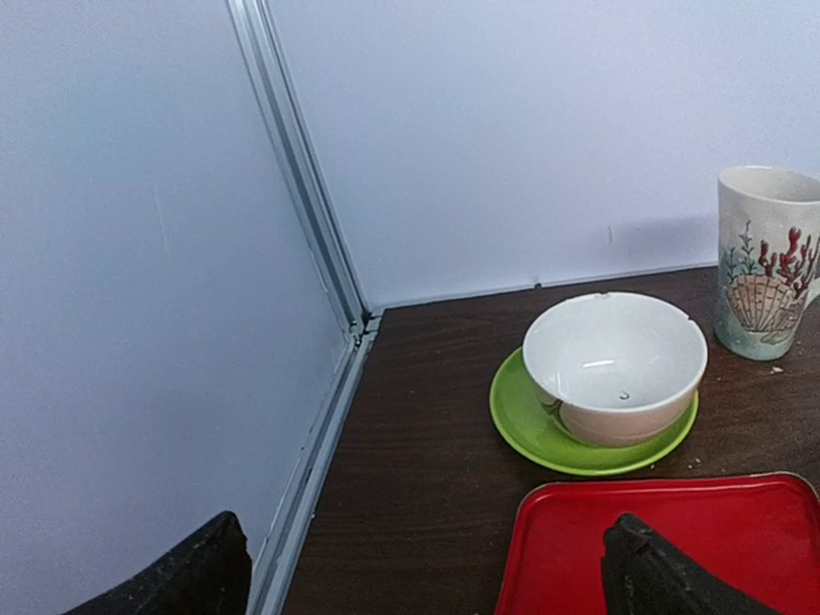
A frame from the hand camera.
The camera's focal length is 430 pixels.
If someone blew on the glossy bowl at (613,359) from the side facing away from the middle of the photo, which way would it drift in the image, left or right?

left

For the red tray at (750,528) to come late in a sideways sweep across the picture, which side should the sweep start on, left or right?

left

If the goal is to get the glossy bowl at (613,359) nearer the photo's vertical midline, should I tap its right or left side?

right

